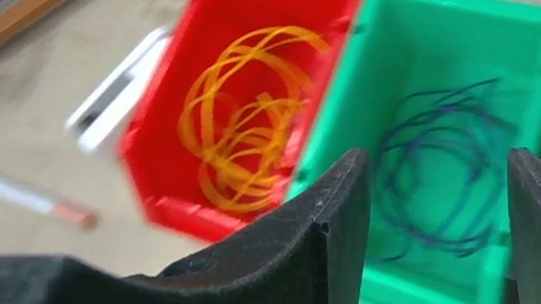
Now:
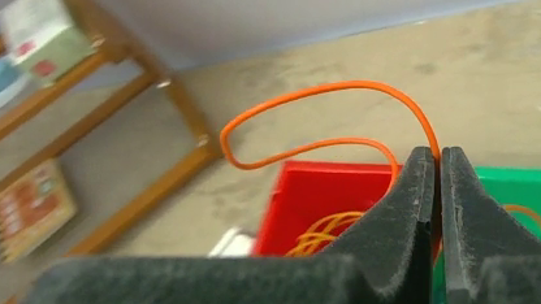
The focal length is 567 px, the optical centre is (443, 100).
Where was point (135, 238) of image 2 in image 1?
[54, 27]
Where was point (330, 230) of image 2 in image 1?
[263, 46]
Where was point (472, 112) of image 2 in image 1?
out of view
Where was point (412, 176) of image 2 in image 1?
on the gripper
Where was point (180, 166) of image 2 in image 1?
out of view
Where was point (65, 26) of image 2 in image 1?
out of view
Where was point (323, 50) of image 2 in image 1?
out of view
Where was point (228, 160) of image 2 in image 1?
out of view
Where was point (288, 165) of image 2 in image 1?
out of view
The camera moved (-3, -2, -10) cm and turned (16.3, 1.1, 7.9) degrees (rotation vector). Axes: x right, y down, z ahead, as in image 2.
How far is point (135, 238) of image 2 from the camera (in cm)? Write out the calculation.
In image 1: (54, 27)
Lens distortion: too large to triangulate
Estimated depth ~ 57.8 cm
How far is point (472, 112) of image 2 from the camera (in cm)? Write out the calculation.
In image 1: out of view, so can't triangulate
Estimated depth ~ 55.2 cm
